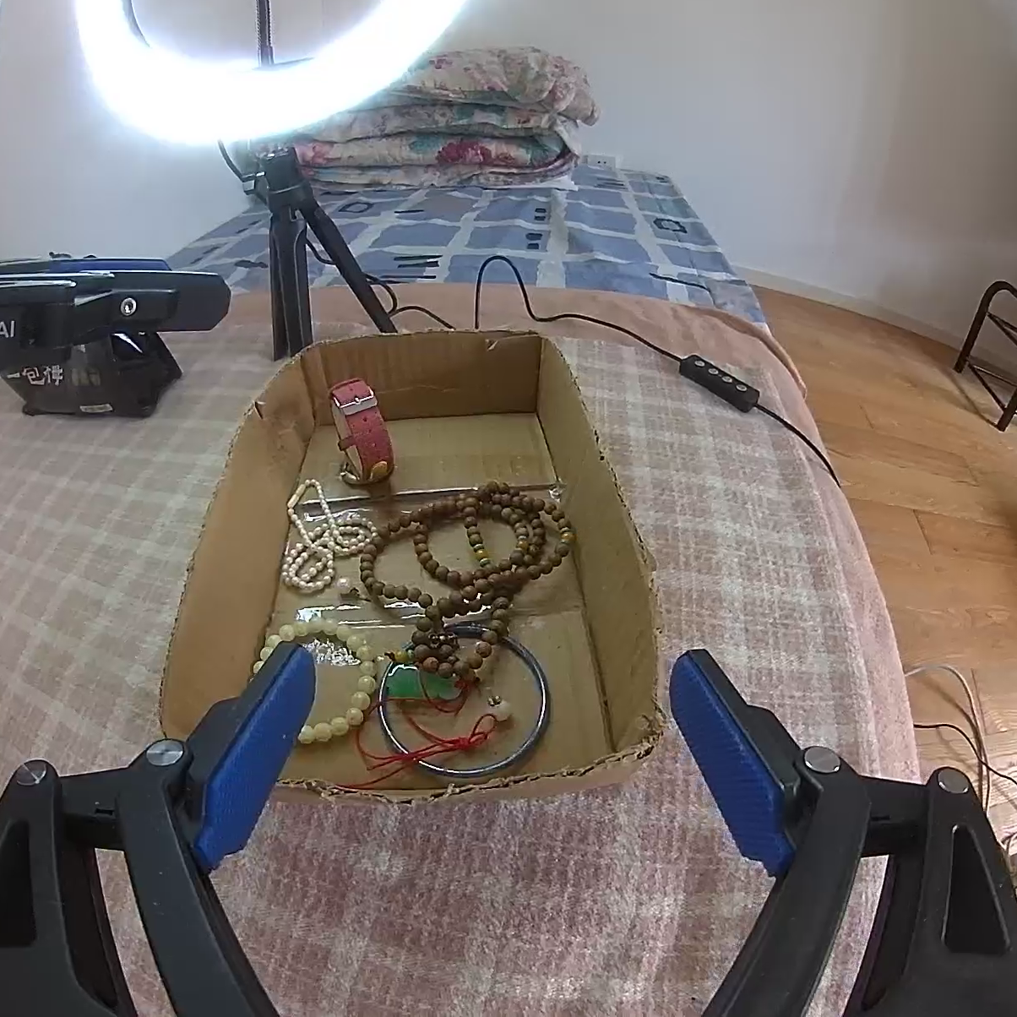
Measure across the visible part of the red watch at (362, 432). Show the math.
True size ≈ 5.7 cm
Endpoints: (353, 379), (371, 483)
Apparent size = √((371 - 353)² + (483 - 379)²) = 106 px
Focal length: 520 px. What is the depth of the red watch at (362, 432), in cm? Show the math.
Distance = focal length × true size / apparent size = 520 × 5.7 / 106 = 28.0 cm
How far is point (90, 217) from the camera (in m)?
0.578
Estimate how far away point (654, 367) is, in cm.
39.9
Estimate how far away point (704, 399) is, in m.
0.370
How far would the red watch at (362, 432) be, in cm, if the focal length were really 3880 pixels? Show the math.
Distance = focal length × true size / apparent size = 3880 × 5.7 / 106 = 208.6 cm
